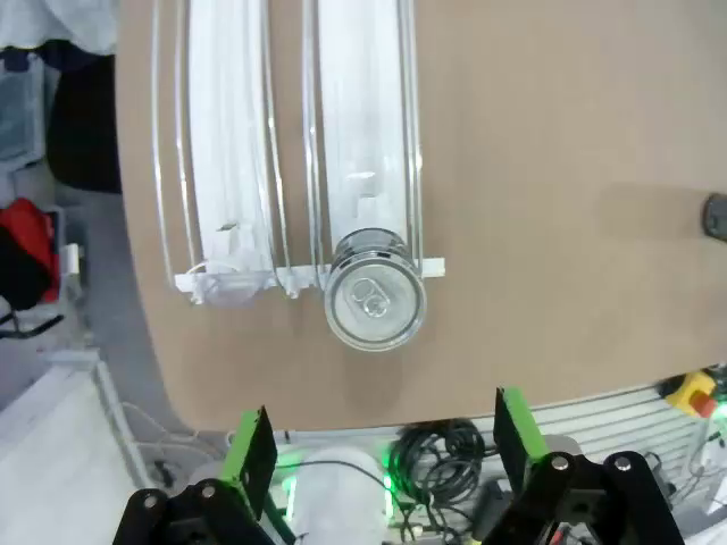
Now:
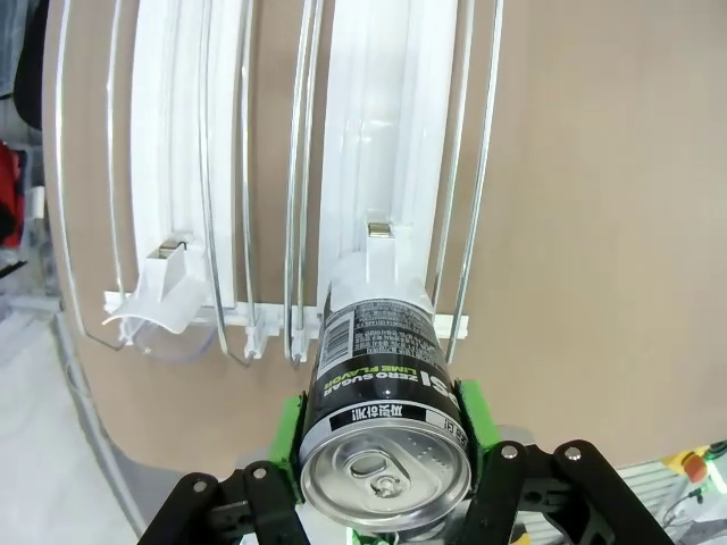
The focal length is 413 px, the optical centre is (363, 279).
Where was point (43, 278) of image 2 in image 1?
[81, 332]
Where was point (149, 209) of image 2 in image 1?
[210, 207]
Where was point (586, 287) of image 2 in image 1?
[529, 226]
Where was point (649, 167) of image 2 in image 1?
[558, 129]
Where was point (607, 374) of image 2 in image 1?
[569, 297]
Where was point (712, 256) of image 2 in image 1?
[638, 189]
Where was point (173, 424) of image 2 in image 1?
[230, 382]
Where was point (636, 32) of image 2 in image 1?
[529, 35]
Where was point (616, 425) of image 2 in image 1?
[593, 346]
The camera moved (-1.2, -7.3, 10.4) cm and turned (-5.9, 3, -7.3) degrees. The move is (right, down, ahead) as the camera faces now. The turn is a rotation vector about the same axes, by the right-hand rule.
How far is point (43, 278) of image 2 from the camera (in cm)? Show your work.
In image 1: (81, 332)
Lens distortion: too large to triangulate
Estimated depth: about 118.4 cm
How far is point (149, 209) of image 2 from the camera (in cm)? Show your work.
In image 1: (210, 207)
Lens distortion: too large to triangulate
Estimated depth: about 22.3 cm
